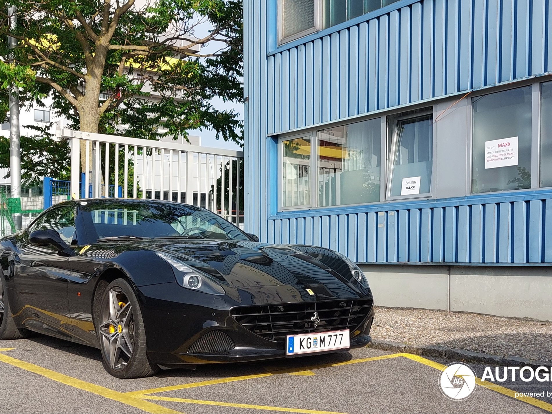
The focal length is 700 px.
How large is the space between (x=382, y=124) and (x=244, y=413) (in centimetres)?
665

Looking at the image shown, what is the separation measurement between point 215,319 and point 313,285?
0.83 metres

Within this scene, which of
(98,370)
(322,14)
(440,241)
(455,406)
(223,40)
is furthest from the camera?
(223,40)

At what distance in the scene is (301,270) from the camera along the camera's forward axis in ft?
17.4

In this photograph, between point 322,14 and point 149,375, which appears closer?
point 149,375

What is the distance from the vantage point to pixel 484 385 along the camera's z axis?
495 cm

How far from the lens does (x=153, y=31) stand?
63.5 feet

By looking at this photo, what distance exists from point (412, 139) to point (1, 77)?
10.5 meters

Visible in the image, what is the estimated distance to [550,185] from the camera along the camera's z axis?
795 cm

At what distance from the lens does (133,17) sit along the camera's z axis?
19267 millimetres

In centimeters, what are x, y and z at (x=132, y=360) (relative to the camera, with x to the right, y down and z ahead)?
(-100, 107, 482)

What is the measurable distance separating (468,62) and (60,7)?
11.6m

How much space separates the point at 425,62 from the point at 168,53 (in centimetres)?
1223

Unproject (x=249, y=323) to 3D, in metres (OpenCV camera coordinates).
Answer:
(-0.18, 0.78, 4.70)

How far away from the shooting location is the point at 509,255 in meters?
8.21

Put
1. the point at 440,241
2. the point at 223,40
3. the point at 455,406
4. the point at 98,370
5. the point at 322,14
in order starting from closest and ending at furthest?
1. the point at 455,406
2. the point at 98,370
3. the point at 440,241
4. the point at 322,14
5. the point at 223,40

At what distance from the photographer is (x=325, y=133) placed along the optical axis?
1102cm

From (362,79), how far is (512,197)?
3.07 meters

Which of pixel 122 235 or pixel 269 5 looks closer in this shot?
pixel 122 235

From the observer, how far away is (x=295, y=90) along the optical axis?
1145 cm

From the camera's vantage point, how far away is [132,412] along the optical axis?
4013 mm

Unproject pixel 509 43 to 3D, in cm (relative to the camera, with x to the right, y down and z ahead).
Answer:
(276, -193, 838)

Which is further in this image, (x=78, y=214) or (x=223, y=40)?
(x=223, y=40)
